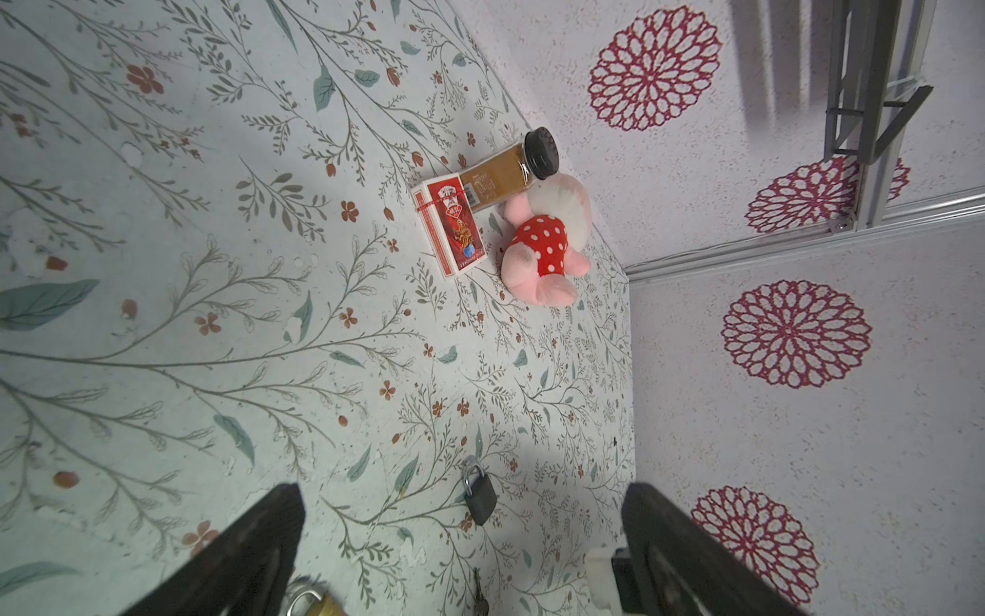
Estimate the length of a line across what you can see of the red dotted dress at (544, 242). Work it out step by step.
Real size ≈ 6.2 cm
Opposite edges: (525, 222), (563, 261)
Size in pixels = √((563 − 525)² + (261 − 222)²) = 54 px
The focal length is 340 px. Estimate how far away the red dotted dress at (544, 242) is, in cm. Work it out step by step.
Depth = focal length × real size ÷ size in pixels = 340 × 6.2 ÷ 54 = 39.0 cm
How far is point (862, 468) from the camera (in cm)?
54.6
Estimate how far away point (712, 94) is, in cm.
51.8
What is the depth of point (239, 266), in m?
0.208
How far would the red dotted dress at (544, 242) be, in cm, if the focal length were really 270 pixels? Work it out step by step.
Depth = focal length × real size ÷ size in pixels = 270 × 6.2 ÷ 54 = 31.0 cm
